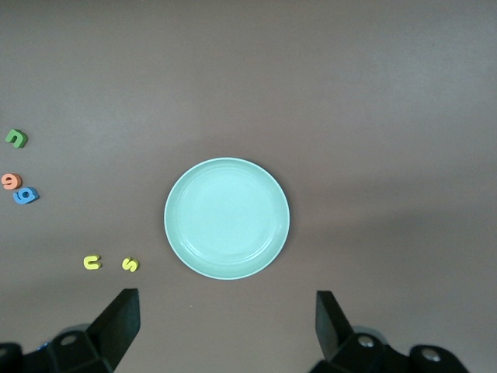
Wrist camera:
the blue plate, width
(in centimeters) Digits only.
19.7
